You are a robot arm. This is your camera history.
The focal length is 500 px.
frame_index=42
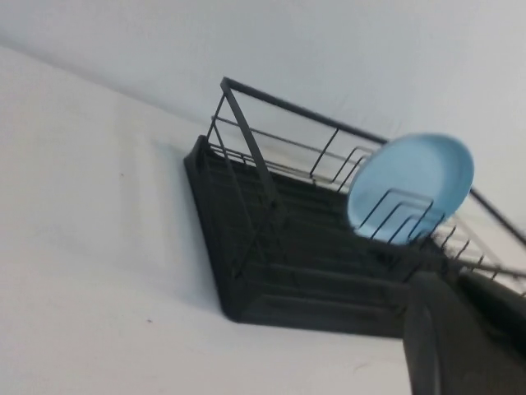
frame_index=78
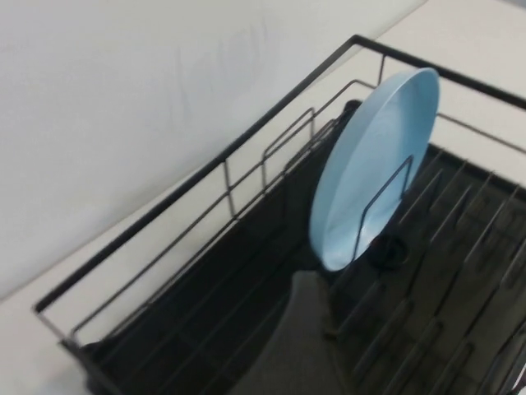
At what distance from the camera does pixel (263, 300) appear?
0.466 m
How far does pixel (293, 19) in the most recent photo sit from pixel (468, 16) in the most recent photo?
0.350 m
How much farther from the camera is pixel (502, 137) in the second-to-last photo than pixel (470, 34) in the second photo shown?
0.159 m
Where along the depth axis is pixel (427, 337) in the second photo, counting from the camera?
0.440 m
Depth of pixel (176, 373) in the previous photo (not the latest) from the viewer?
0.393 m
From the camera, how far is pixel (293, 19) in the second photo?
0.554 m
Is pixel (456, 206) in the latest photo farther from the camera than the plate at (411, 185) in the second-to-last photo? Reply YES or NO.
NO
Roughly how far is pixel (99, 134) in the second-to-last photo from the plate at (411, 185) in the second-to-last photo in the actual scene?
0.415 m
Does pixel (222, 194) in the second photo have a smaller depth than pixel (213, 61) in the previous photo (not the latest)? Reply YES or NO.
YES
